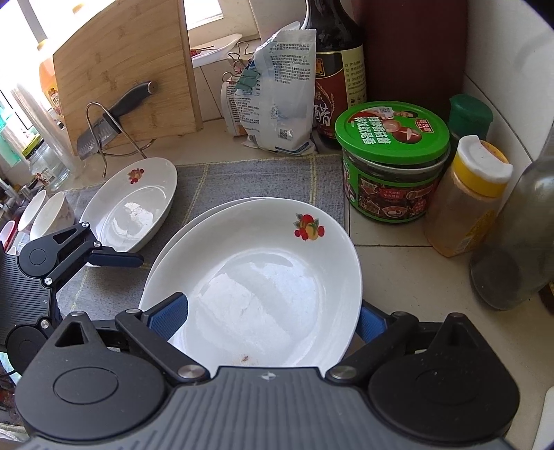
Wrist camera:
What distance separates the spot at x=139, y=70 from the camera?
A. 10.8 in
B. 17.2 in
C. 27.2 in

A

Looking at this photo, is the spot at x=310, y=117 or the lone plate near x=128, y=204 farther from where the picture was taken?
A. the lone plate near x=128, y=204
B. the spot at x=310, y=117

A

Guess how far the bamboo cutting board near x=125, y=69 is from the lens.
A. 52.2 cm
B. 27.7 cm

B

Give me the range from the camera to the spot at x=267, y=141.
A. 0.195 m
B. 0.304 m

B

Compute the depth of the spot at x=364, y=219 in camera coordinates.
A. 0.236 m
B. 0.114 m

A

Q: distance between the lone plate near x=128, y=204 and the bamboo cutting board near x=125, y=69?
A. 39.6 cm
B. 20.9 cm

B

